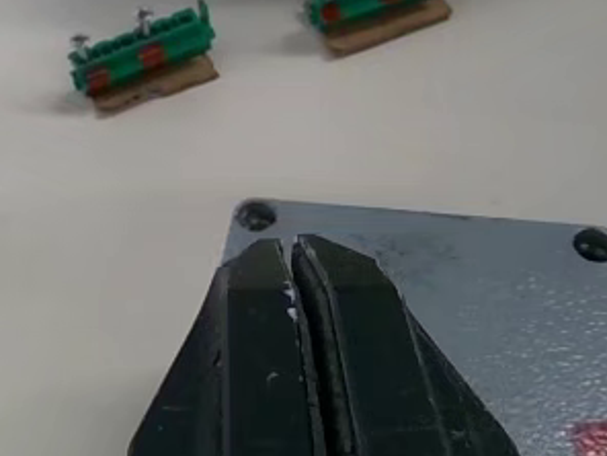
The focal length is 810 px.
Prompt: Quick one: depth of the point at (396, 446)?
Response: 0.062 meters

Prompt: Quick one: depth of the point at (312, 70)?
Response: 0.254 meters

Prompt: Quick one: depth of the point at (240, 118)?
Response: 0.243 meters

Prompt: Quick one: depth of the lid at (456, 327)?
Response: 0.128 meters

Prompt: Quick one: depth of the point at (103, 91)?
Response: 0.243 meters

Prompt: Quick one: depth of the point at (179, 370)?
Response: 0.071 meters

